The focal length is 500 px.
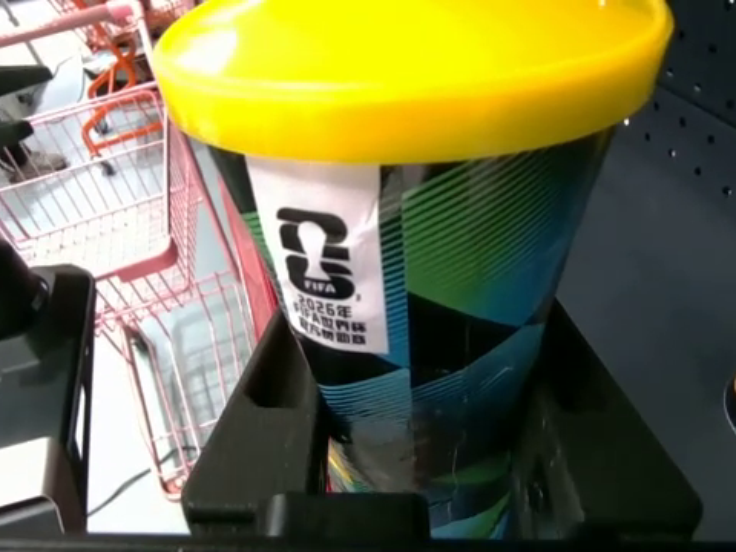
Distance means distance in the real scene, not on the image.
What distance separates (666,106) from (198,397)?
1.25 meters

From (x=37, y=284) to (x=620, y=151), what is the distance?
1.773 feet

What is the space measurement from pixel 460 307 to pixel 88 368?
0.52m

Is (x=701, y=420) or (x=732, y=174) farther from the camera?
(x=732, y=174)

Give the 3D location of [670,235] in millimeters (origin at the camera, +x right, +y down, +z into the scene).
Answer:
(198, -27, 325)

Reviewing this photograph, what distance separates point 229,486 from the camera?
0.07 metres

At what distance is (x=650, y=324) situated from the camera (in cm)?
27.8

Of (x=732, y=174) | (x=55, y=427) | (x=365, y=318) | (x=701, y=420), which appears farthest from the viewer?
(x=55, y=427)

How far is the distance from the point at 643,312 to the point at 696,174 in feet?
0.44

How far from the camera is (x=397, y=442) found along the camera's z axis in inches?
3.44

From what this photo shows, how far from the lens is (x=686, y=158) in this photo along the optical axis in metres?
0.35

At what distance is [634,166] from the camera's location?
0.38 metres

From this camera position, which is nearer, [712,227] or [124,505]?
[712,227]

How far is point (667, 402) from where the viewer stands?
0.24 meters

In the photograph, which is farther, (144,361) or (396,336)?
(144,361)

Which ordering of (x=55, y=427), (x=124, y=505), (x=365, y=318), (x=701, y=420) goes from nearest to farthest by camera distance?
1. (x=365, y=318)
2. (x=701, y=420)
3. (x=55, y=427)
4. (x=124, y=505)

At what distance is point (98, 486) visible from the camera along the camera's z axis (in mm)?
1181

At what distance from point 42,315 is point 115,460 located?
909 mm

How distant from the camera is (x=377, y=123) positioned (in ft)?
0.15

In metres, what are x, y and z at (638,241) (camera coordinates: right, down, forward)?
(0.176, -0.023, 0.325)

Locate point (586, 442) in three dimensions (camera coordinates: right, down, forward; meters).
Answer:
(0.033, 0.025, 0.075)

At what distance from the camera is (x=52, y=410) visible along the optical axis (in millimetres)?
424

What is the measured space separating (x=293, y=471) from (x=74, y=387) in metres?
0.46
